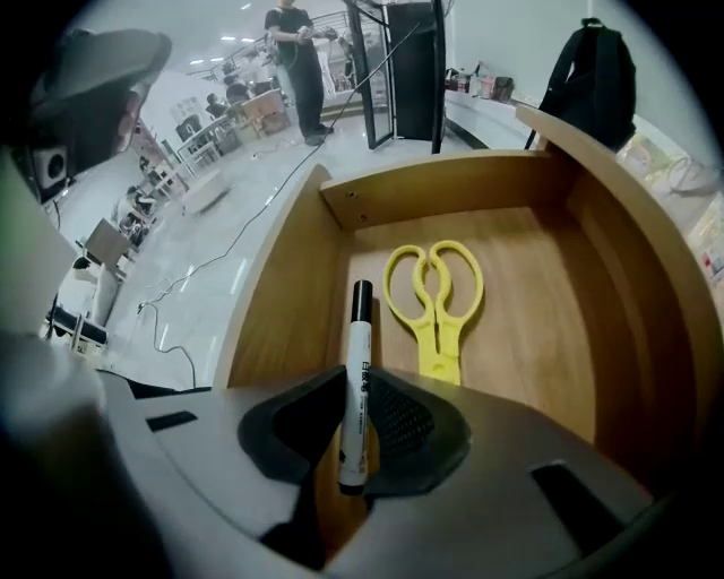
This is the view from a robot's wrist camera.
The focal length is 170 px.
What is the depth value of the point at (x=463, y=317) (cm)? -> ~11.2 cm
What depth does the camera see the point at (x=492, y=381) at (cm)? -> ~9.2 cm
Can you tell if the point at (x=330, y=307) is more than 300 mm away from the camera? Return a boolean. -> false
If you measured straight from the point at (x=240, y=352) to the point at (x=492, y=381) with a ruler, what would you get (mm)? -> ~159 mm
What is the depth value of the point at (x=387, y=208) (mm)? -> ~179 mm
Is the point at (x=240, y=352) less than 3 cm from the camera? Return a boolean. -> false
